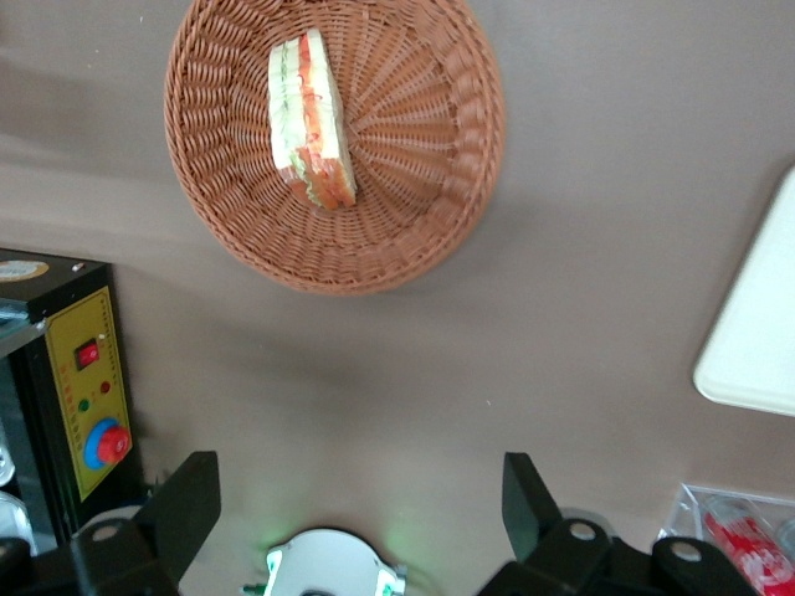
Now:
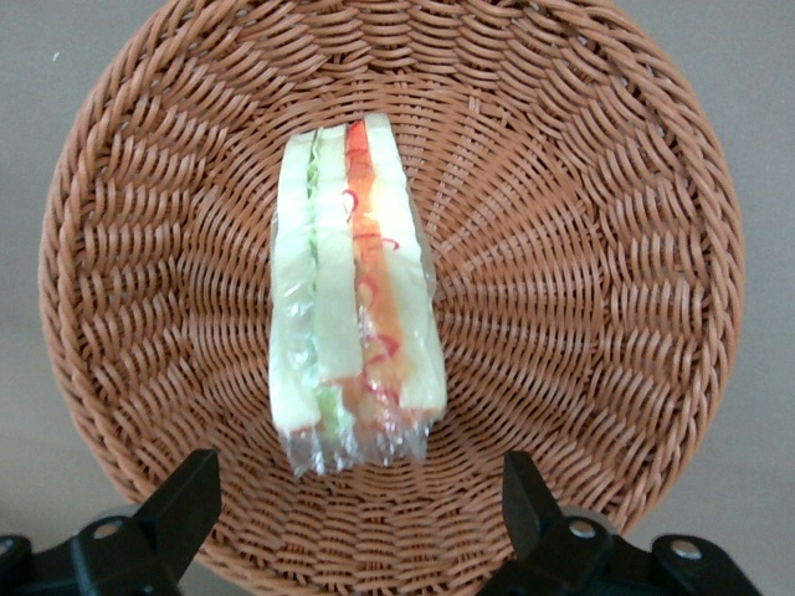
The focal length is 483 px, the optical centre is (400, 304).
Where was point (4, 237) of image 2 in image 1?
[135, 128]
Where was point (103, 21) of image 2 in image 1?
out of view
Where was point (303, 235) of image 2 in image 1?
[281, 98]
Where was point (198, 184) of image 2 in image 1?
[229, 82]
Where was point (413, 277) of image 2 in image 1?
[326, 109]
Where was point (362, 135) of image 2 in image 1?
[305, 43]
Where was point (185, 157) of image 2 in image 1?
[220, 68]
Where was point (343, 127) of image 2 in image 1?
[297, 39]
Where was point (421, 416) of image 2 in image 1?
[330, 161]
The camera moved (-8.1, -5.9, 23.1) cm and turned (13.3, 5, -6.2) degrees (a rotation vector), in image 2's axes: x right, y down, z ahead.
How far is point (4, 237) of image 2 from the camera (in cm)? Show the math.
In image 1: (135, 128)
Lens distortion: small
Corrected for the turn = (135, 128) rotated by (-13.3, -5, 6.2) degrees = (111, 213)
Disparity in x = 111 − 4 = 107 px
Pixels from centre = 111 − 400 = -289 px
Depth = (focal length × move right − pixels from centre × move ahead) ÷ disparity = (483 × (-8.1) − (-289) × 23.1) ÷ 107 = (-3912.3 − (-6675.9)) ÷ 107 = 2763.6 ÷ 107 = 25.8 cm
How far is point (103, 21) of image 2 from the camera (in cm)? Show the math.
In image 1: out of view, so can't triangulate
Estimated depth ≈ 23.8 cm
